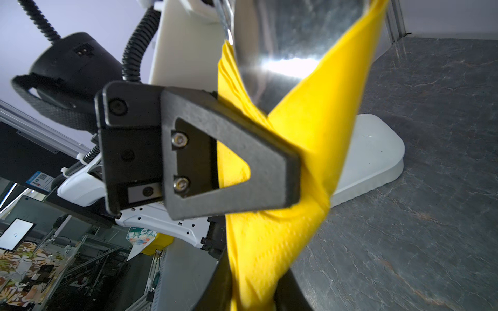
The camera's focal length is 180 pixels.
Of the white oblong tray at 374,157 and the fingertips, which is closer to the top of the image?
The white oblong tray at 374,157 is closer to the top edge than the fingertips.
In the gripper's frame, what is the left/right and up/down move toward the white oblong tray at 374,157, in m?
Move the gripper 0.289m to the right and 0.110m down.
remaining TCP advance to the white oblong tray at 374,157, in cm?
It's 29.1cm.
